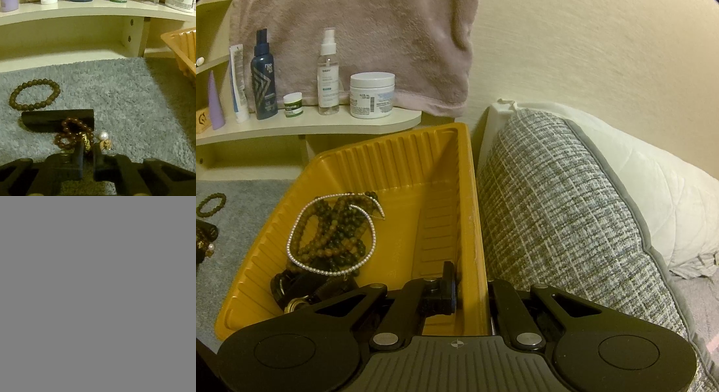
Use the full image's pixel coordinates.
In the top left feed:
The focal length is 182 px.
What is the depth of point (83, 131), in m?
0.172
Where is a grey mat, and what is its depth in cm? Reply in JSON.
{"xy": [142, 99], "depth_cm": 23.0}
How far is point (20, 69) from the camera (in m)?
0.285
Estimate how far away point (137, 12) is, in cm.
24.7
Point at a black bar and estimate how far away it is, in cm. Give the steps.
Position in the image: (57, 118)
Edge pixels: (57, 109), (58, 132)
Span in the image = sqrt((58 - 57)^2 + (132 - 109)^2) = 23 px
Actual span ≈ 2.4 cm
Distance from the camera = focal length * actual span / span in the image = 182 * 2.4 / 23 = 19.0 cm
